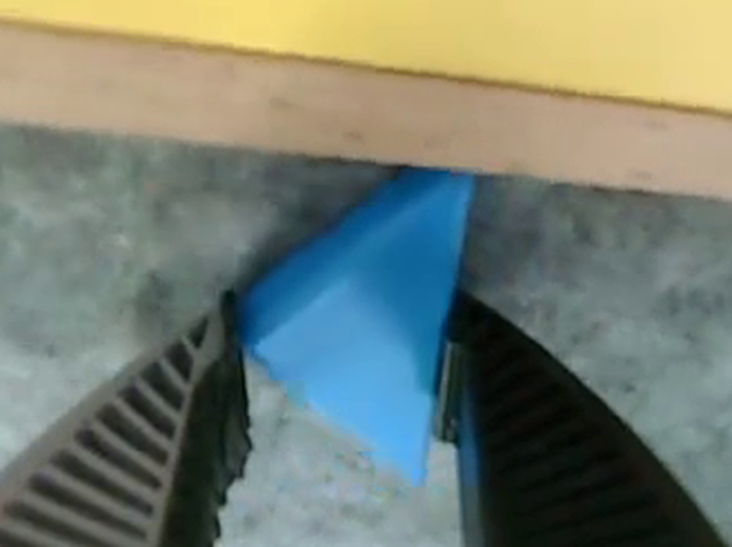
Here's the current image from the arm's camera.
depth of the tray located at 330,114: 0.096 metres
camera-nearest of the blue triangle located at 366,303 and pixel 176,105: pixel 176,105
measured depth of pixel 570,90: 0.100 metres
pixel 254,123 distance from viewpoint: 0.096 metres
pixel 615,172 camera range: 0.106 metres
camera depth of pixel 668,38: 0.098 metres
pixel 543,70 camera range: 0.098 metres
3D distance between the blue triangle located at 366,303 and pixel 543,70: 0.033 metres
